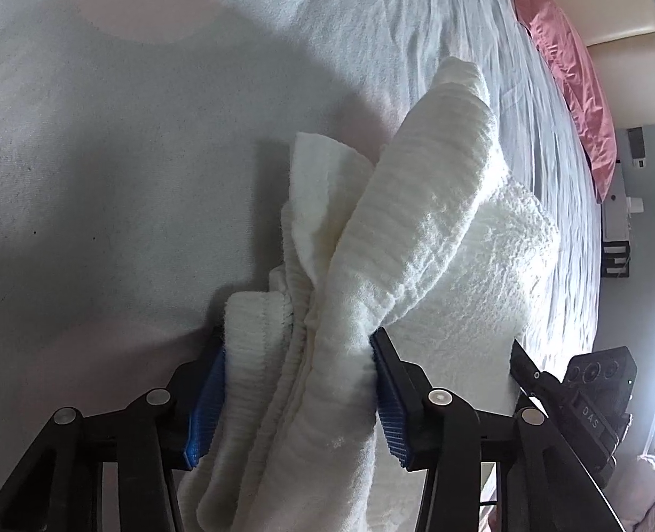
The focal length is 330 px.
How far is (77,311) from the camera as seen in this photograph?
0.086 m

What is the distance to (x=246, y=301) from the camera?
4.52 inches

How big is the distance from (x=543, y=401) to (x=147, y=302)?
244 millimetres

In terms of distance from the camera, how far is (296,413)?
4.02 inches

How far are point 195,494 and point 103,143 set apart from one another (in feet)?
0.459

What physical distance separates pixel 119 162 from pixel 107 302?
0.049 m

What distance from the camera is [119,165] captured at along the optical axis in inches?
3.69

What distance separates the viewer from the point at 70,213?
84 millimetres

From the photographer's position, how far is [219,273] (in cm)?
11.8

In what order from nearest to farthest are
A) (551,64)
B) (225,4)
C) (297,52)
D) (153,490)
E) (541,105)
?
(153,490) < (225,4) < (297,52) < (541,105) < (551,64)

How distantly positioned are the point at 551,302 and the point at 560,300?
0.065m

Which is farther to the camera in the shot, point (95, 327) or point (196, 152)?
point (196, 152)

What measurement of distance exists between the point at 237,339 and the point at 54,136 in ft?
0.322

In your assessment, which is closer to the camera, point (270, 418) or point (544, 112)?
point (270, 418)

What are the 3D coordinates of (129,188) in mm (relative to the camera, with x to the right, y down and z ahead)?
(-68, -26, 97)

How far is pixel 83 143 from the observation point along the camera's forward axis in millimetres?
85

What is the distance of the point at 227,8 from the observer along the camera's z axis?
115 millimetres

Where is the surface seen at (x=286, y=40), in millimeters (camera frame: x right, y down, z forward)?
(-18, -111, 135)

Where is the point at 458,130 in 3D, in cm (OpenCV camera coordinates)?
(5.5, -5.4, 11.9)

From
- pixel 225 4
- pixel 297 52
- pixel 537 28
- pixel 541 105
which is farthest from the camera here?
pixel 537 28

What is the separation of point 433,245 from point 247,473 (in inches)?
4.31

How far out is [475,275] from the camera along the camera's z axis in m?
0.151

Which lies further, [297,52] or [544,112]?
[544,112]
